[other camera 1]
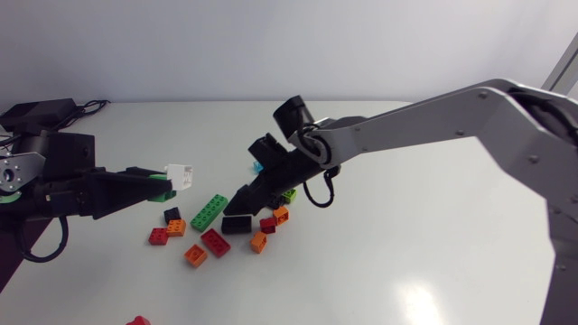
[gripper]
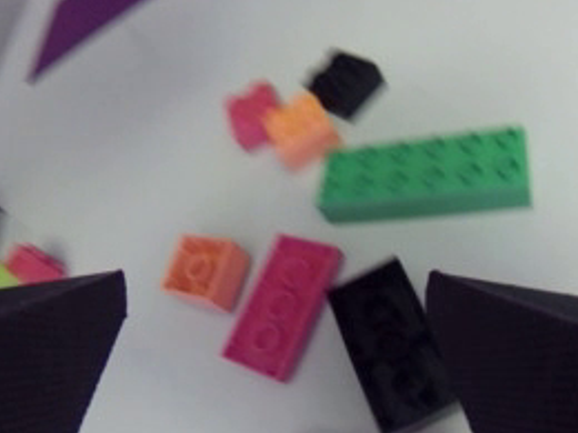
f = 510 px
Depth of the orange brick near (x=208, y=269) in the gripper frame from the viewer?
234 mm

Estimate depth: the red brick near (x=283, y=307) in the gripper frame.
210 mm

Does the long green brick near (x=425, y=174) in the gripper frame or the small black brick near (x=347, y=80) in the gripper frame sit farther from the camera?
the small black brick

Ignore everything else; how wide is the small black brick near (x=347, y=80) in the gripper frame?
35 mm

